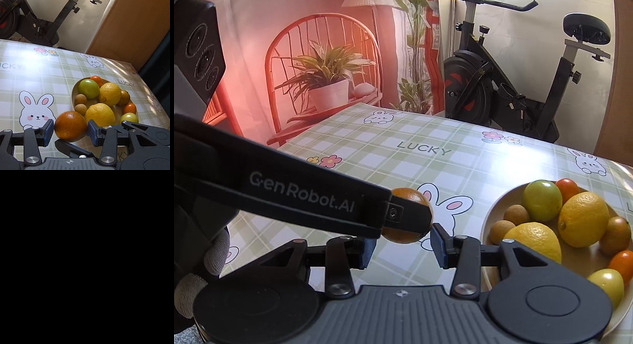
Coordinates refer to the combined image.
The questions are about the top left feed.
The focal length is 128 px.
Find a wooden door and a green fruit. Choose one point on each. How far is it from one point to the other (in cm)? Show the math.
Wooden door: pixel (140, 19), depth ~ 45.9 cm
Green fruit: pixel (88, 88), depth ~ 27.5 cm
Difference in the image plane ~ 44.3 cm
Depth difference = 45.9 - 27.5 = 18.4 cm
Straight-line distance = sqrt(difference in the image plane**2 + depth difference**2) = sqrt(44.3**2 + 18.4**2) = 48.0 cm
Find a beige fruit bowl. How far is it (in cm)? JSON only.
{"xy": [73, 96], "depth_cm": 26.3}
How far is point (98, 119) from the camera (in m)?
0.213
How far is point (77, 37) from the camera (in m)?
1.236
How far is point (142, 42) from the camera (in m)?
0.534
